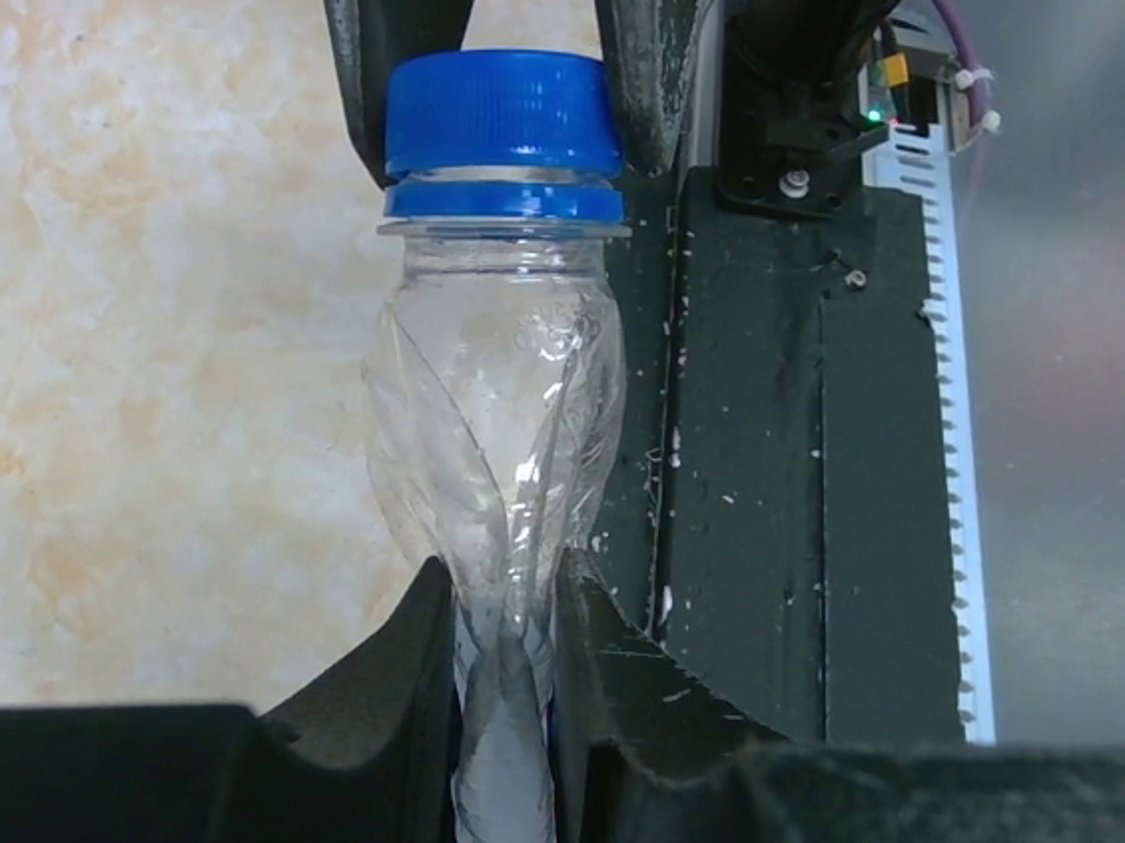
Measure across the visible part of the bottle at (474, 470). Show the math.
Actual size ≈ 3.6 cm
Endpoints: (370, 469), (608, 472)
Size in the image = √((608 - 370)² + (472 - 469)²) = 238 px
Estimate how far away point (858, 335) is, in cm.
37.4
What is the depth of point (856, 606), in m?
0.327
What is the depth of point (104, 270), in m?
0.347
